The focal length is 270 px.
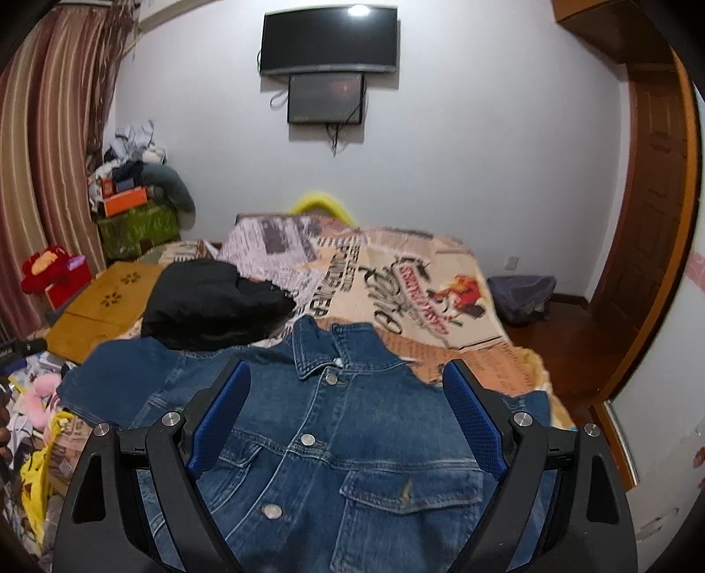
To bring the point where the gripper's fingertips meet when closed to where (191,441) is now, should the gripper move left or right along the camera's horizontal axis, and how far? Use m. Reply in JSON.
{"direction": "left", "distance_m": 0.046}

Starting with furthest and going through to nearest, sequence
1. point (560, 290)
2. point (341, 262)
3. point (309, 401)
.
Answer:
1. point (560, 290)
2. point (341, 262)
3. point (309, 401)

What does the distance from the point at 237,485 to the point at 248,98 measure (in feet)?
5.45

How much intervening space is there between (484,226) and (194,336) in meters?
1.56

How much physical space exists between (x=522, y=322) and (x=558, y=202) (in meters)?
0.82

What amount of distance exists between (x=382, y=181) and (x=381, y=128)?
0.30 metres

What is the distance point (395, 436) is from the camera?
266 millimetres

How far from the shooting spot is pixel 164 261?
3.059 ft

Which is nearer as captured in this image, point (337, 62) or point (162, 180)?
point (337, 62)

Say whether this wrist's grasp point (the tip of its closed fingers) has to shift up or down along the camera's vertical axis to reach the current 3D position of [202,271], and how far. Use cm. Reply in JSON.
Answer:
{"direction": "up", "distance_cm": 7.9}

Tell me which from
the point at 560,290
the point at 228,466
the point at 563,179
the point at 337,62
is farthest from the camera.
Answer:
the point at 560,290

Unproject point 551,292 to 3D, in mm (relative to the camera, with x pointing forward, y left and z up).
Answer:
(1239, -1206, 0)

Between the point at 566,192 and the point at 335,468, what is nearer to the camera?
the point at 335,468

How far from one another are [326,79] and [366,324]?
1.28 m

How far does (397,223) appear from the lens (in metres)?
1.49

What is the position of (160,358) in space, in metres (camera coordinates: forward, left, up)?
(0.348, 0.292, -0.105)

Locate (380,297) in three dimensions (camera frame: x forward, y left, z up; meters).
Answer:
(0.570, -0.078, -0.012)

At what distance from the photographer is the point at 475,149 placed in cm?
120.0

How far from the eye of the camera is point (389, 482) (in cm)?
20.3

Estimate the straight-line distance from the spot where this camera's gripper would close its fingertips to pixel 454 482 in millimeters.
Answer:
172

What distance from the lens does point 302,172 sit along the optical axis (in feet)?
4.55

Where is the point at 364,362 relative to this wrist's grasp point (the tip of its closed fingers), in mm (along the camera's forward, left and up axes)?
(234, -26, -60)

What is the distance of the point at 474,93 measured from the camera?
40.43 inches

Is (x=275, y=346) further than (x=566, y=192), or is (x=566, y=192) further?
(x=566, y=192)

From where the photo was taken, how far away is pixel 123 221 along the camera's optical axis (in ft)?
3.63

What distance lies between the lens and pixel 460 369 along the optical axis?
100 mm

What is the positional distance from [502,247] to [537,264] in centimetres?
33.1
